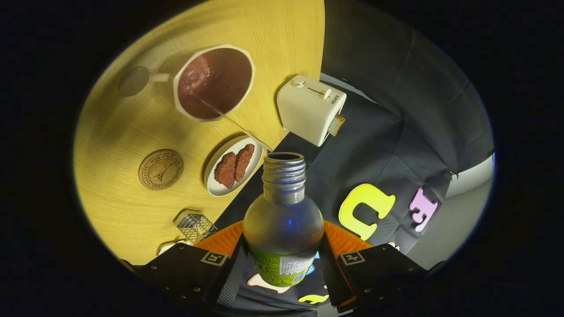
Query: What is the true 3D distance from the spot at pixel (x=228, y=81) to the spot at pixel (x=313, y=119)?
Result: 0.282 m
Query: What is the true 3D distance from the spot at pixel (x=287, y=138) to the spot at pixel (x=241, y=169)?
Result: 0.361 m
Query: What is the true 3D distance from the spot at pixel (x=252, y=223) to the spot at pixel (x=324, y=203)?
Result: 0.616 m
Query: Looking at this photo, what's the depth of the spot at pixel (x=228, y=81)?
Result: 0.140 m
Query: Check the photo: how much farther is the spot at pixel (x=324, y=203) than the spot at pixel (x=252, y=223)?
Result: 0.556 m
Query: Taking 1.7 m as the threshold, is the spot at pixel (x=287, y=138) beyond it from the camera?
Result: no
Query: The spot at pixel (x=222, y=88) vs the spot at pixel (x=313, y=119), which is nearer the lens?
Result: the spot at pixel (x=222, y=88)
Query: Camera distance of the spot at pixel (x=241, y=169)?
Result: 0.444 m
